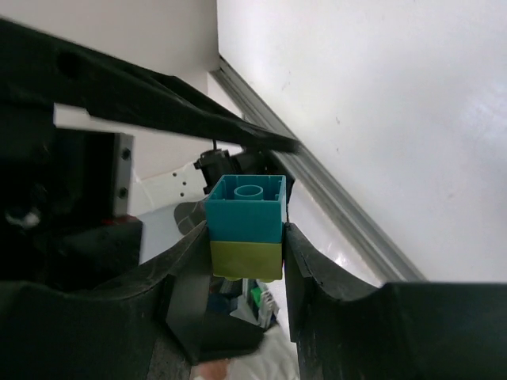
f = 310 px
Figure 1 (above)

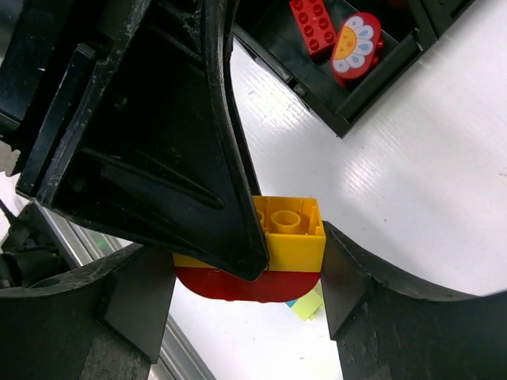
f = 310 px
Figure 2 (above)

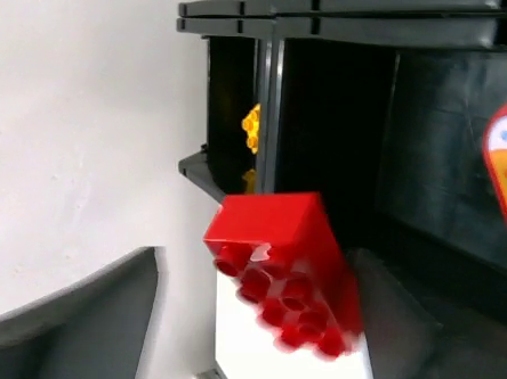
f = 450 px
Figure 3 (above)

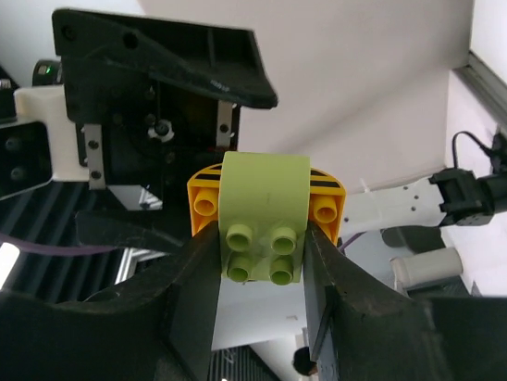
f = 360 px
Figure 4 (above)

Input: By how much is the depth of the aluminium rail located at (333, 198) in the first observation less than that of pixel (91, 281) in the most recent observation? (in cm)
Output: 251.4 cm
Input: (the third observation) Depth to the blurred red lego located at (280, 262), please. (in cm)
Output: 12.6 cm
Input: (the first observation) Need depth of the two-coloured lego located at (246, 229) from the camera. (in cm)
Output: 13.0 cm
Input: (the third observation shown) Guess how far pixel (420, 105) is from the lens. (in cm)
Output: 24.1 cm
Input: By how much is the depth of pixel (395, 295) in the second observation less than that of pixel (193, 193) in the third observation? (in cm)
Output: 48.7 cm
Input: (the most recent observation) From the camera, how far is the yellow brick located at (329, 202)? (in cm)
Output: 13.7 cm
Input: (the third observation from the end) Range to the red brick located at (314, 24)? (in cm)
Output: 31.7 cm
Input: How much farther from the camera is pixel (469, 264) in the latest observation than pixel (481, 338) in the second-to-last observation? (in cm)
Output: 84.5 cm
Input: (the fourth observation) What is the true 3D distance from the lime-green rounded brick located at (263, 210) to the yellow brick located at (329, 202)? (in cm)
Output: 2.7 cm
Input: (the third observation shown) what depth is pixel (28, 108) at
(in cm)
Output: 44.3 cm
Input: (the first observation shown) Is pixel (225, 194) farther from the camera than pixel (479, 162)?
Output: no
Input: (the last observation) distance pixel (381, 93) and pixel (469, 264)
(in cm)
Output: 52.4 cm
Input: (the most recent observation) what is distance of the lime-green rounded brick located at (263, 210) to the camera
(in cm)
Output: 12.7 cm
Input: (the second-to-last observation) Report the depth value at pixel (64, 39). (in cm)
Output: 43.7 cm
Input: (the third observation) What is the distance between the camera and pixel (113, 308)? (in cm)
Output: 11.4 cm
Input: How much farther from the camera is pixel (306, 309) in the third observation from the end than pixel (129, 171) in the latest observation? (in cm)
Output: 7.0 cm
